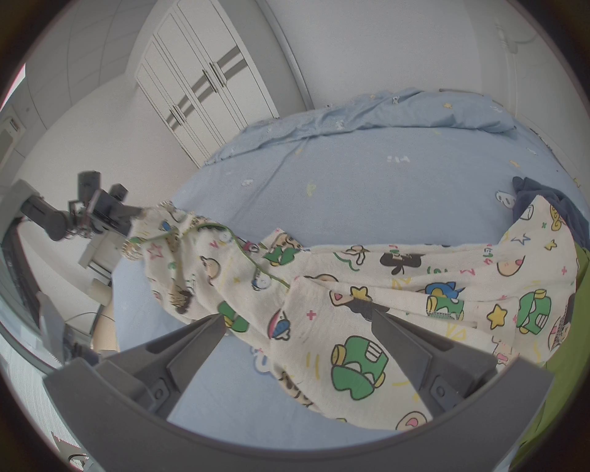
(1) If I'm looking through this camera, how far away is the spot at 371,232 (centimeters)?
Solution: approx. 20.3 cm
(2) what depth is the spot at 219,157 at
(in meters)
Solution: approx. 0.894 m
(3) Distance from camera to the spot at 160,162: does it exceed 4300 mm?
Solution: no
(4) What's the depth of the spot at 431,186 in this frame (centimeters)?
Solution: approx. 20.9 cm
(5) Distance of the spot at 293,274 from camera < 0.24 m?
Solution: yes
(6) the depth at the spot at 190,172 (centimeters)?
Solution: approx. 278.3 cm
